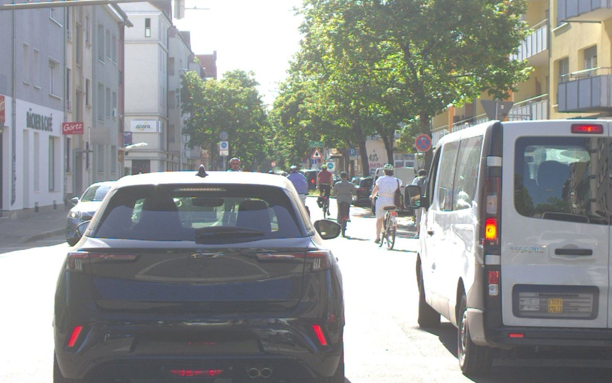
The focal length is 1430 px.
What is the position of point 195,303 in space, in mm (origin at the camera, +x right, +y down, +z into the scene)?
(-628, 633, 8107)

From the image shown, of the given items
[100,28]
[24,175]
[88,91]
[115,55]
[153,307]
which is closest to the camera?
[153,307]

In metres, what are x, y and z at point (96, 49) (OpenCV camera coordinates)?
(-9.14, -6.15, 62.33)

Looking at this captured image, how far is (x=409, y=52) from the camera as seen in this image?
49.2 meters

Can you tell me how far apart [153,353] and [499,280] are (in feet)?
9.64

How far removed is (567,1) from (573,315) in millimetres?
43785

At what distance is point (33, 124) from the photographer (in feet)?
152

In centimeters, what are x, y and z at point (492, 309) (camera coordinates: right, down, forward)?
(133, 84, 1022)

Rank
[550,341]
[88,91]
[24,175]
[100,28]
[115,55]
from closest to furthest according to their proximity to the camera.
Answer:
[550,341], [24,175], [88,91], [100,28], [115,55]

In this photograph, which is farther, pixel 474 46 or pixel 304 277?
pixel 474 46

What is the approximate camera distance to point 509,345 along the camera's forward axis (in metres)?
10.1

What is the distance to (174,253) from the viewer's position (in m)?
8.16

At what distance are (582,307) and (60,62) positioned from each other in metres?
43.6

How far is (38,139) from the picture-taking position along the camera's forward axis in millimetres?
48233

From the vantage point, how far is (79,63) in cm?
5621

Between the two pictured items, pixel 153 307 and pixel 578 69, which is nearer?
pixel 153 307

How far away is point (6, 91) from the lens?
41.8 m

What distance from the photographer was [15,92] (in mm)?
43181

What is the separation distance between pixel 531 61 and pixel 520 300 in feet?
148

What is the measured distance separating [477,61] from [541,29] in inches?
195

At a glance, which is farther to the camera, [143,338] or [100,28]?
[100,28]

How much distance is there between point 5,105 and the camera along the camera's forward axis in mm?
41653

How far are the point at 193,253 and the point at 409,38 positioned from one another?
39.0m
